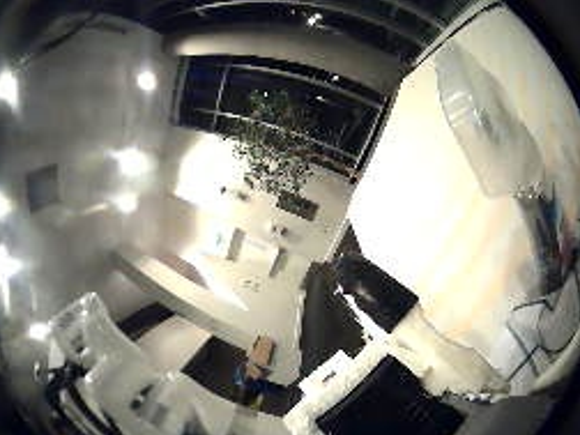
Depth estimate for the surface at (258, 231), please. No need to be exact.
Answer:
It's about 137 in away.
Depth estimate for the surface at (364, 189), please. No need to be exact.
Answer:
It's about 35 in away.
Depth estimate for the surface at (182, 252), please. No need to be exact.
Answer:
It's about 161 in away.
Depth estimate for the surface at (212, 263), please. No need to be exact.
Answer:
It's about 157 in away.
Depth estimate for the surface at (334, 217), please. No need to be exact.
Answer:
It's about 124 in away.
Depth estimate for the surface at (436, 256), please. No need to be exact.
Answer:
It's about 10 in away.
